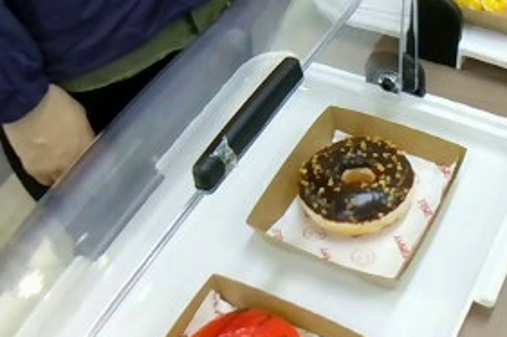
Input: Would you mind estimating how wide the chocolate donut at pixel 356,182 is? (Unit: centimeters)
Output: Around 9.3 centimeters across.
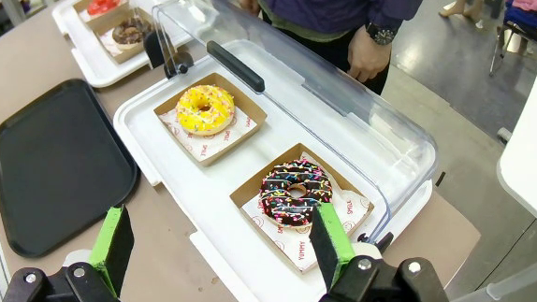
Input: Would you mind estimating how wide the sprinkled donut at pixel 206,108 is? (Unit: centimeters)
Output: Around 9.3 centimeters across.
